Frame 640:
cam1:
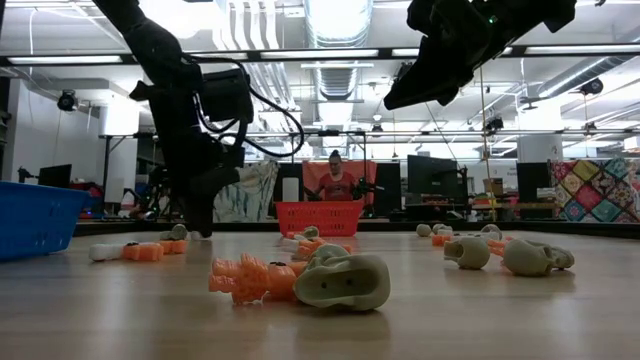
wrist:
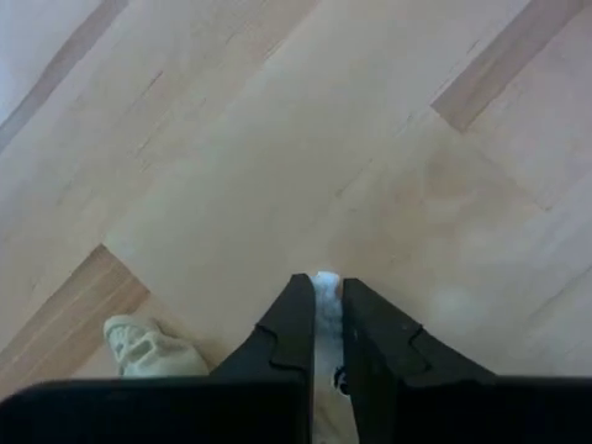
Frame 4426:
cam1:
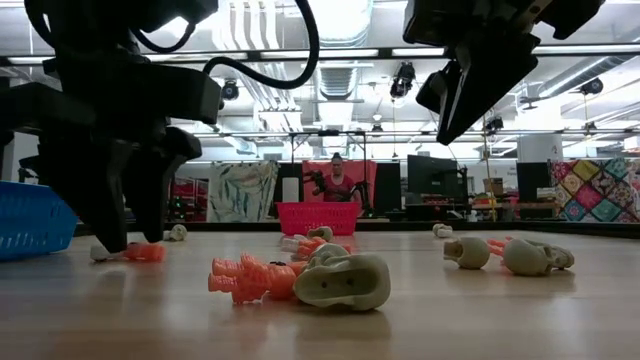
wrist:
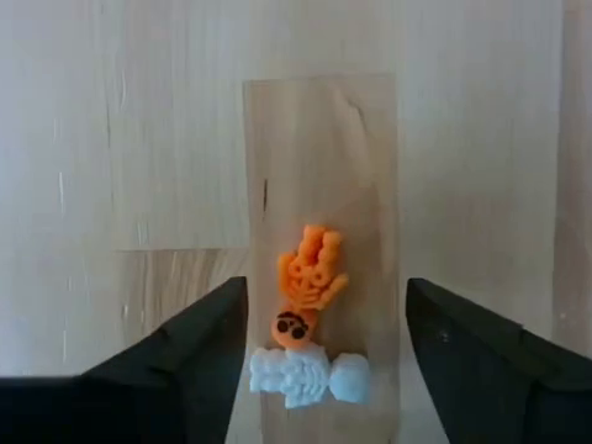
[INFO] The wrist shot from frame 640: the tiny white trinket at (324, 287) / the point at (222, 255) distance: 1.4 inches
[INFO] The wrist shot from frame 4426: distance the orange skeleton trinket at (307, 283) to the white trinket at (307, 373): 1.1 inches
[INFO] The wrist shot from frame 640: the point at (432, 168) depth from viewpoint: 4.4 inches
